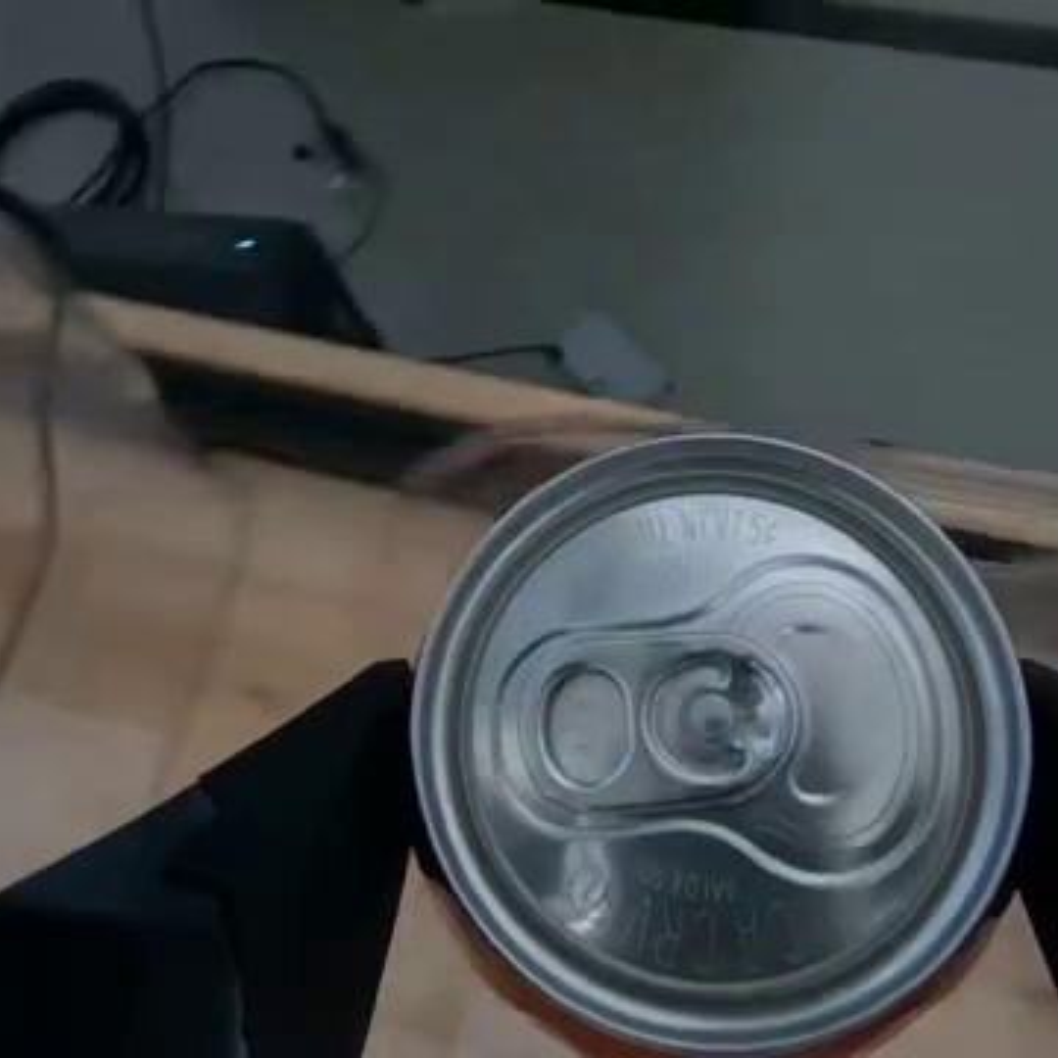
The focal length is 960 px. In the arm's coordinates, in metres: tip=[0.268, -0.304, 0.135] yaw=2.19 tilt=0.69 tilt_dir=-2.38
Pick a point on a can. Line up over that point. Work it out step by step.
Can: at (721, 730)
Spot straight below the gripper: (689, 697)
Gap right in the image ≈ 0.004 m
Gap up in the image ≈ -0.007 m
Image right, in the arm's axes = (cos(yaw), sin(yaw)) = (cos(2.19), sin(2.19)) = (-0.580, 0.814)
Image up, in the arm's axes = (-sin(yaw), cos(yaw)) = (-0.814, -0.580)
Move = gap right × image right + gap up × image up = 0.004 × (-0.580, 0.814) + (-0.007) × (-0.814, -0.580) = (0.003, 0.007) m
New position = tip + move = (0.268, -0.304) + (0.003, 0.007) = (0.271, -0.297) m
Distance to move = √(0.003² + 0.007²) = 0.008 m
Lined up before moving (within 0.02 m)? 0.008 < 0.02, so yes
